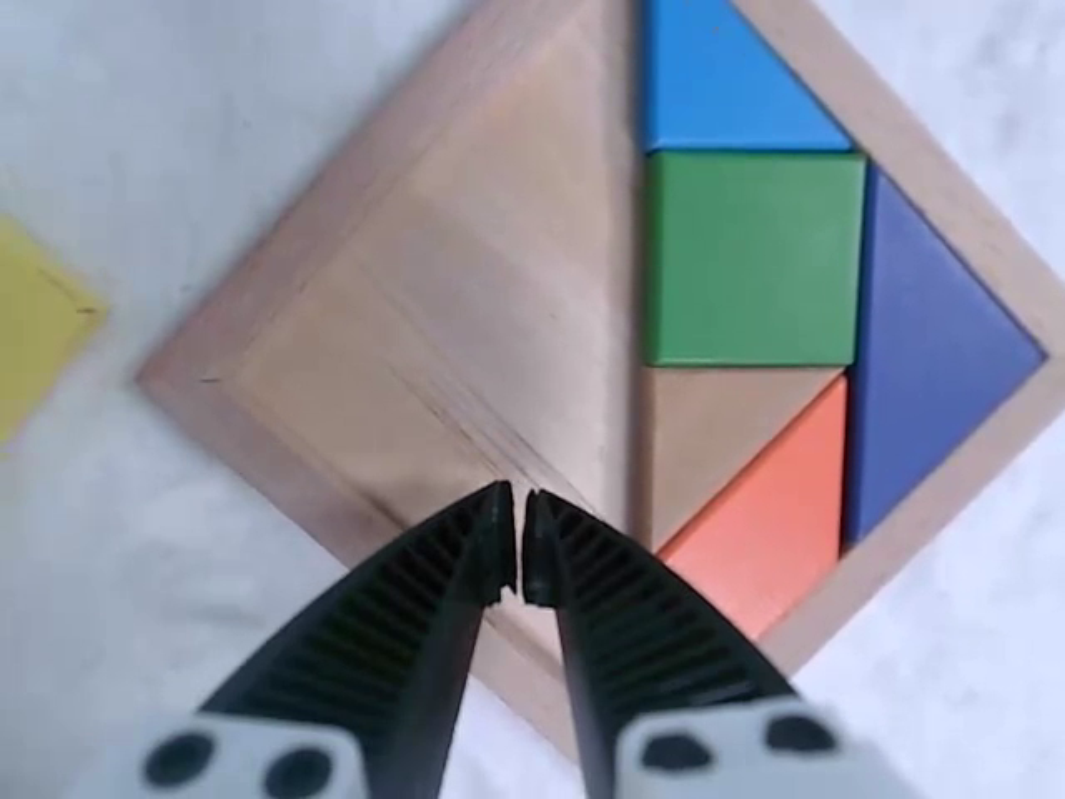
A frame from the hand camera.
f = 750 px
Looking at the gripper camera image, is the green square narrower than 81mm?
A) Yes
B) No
A

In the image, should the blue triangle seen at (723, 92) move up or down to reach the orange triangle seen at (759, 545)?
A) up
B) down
B

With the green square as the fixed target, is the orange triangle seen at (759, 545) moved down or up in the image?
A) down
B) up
B

